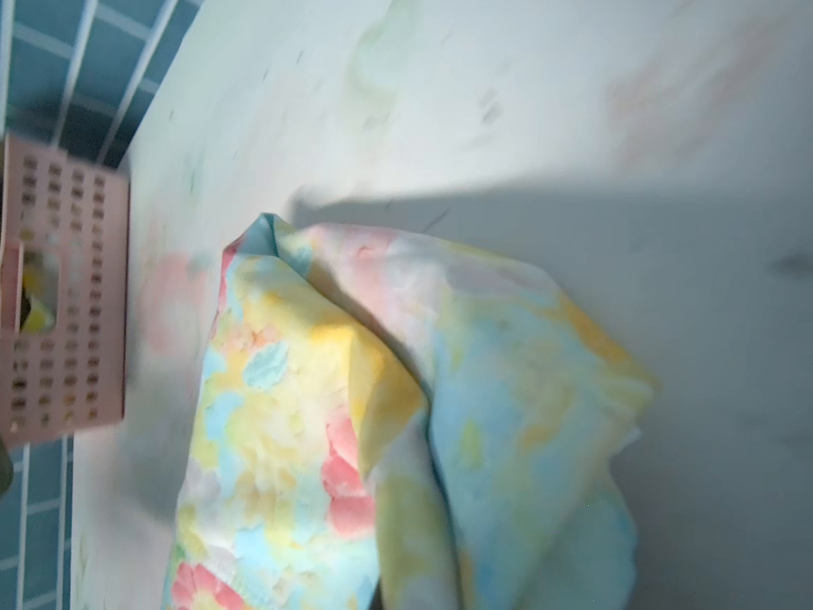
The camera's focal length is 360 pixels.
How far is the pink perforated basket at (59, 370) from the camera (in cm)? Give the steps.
True span ≈ 24.4 cm
Edge pixels: (56, 438), (64, 151)
Span in the image = sqrt((64 - 56)^2 + (438 - 151)^2) = 287 px
Depth = focal length * true span / span in the image = 360 * 24.4 / 287 = 30.6 cm
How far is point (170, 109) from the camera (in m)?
0.29
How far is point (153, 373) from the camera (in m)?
0.30
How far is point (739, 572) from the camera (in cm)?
6.5
